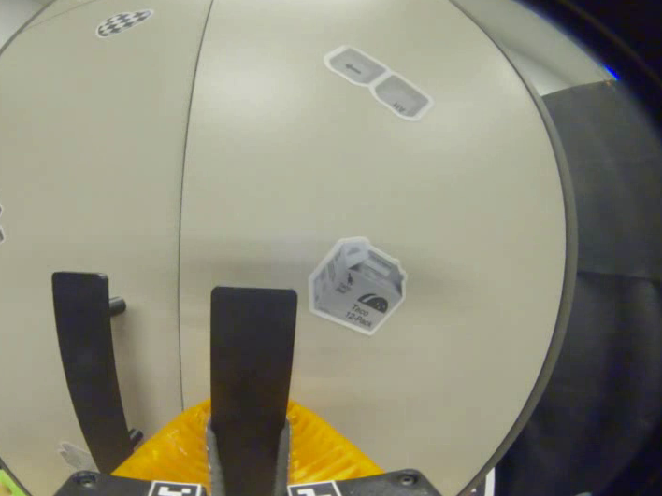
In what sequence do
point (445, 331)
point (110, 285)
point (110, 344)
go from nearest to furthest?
point (110, 344), point (110, 285), point (445, 331)

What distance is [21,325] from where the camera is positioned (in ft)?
0.347

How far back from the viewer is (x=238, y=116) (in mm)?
139

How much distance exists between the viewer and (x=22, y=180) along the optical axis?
0.108m

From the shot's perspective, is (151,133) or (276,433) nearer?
(276,433)

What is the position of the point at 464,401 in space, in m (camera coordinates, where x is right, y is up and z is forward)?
(0.099, -0.108, 0.166)

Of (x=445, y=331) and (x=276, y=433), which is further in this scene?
(x=445, y=331)

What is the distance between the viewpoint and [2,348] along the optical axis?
100 mm

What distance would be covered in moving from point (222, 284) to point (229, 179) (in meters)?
0.059

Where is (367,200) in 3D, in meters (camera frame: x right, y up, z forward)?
(0.019, 0.027, 0.150)

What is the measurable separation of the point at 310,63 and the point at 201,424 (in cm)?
21.9

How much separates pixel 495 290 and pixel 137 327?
8.13 inches

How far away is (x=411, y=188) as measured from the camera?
0.155 metres

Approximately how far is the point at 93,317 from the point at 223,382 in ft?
0.210

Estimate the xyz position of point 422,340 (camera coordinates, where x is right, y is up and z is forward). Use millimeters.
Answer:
(53, -55, 156)

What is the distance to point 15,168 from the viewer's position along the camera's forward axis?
10.6cm

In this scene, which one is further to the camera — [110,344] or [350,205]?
[350,205]

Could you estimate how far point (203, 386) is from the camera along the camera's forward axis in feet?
0.440

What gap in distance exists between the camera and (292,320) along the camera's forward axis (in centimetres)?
10.4

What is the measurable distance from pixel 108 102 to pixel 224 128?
3.15 inches

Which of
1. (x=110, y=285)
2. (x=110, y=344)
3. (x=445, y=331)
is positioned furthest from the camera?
(x=445, y=331)

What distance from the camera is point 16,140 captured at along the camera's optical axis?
10.6cm

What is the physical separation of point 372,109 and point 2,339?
0.293 m
